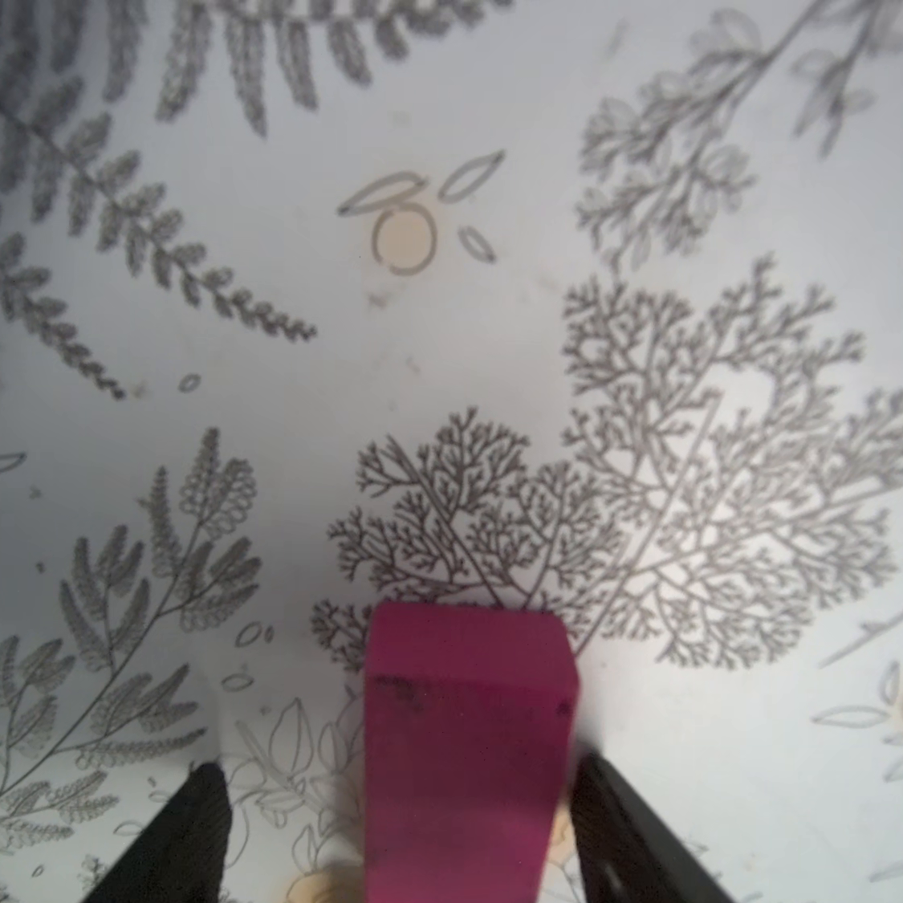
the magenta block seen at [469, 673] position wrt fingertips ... 1 cm right, then 3 cm up, then 1 cm back
